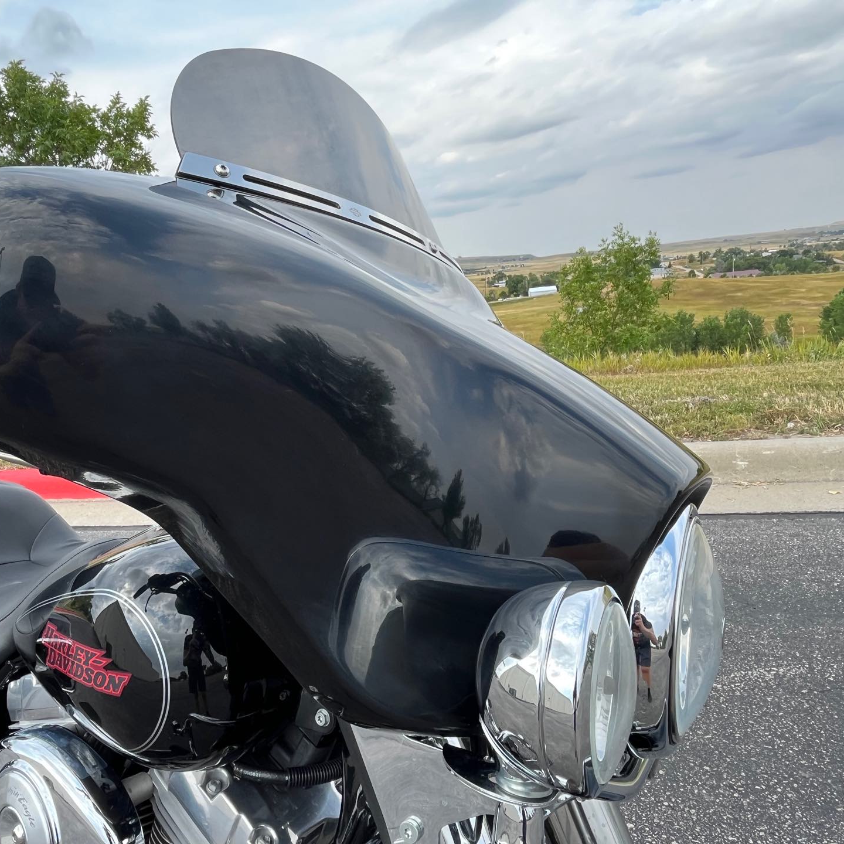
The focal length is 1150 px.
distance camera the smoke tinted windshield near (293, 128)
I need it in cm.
Around 109 cm

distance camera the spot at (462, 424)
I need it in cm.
Around 82 cm

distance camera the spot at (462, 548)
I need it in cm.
Around 81 cm

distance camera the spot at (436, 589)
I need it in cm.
Around 81 cm

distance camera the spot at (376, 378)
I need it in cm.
Around 83 cm

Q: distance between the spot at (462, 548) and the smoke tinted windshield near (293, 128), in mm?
Around 479 mm

